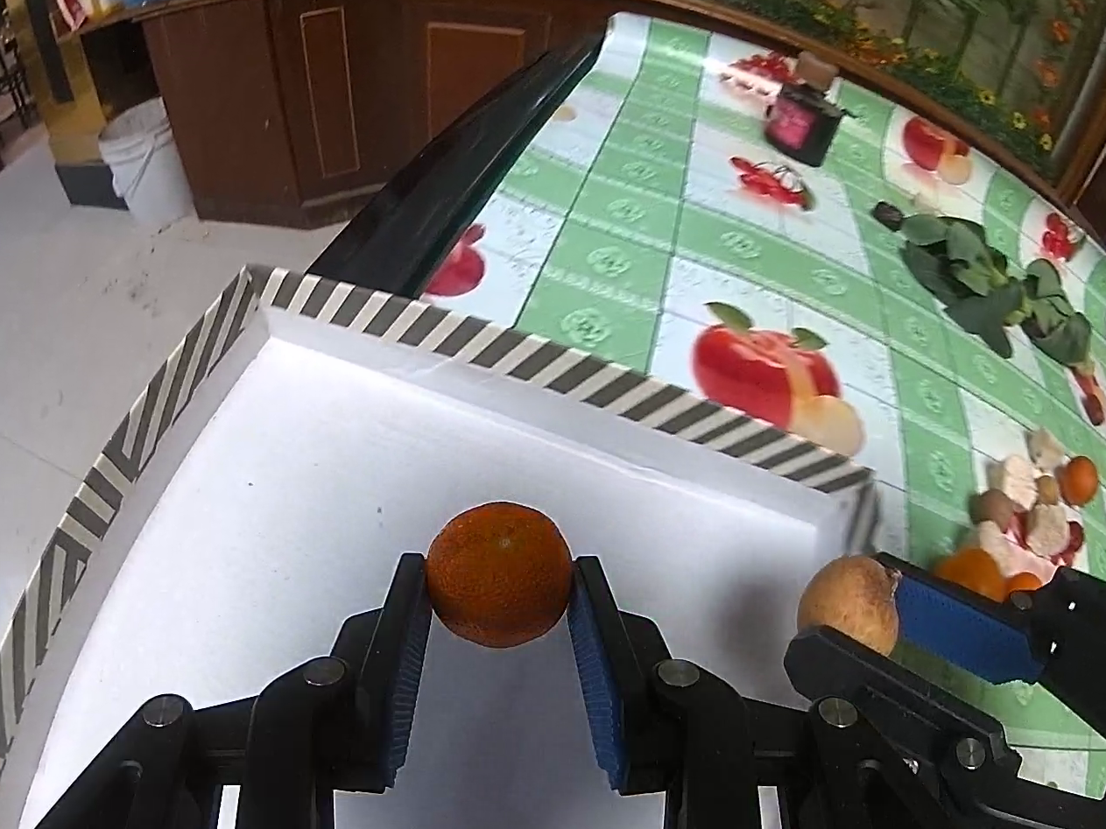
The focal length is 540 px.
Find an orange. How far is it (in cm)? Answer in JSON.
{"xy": [501, 562], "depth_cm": 10.5}
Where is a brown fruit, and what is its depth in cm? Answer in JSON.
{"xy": [851, 593], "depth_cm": 9.8}
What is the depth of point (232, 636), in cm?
13.8
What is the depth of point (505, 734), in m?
0.135
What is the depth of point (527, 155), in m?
0.292
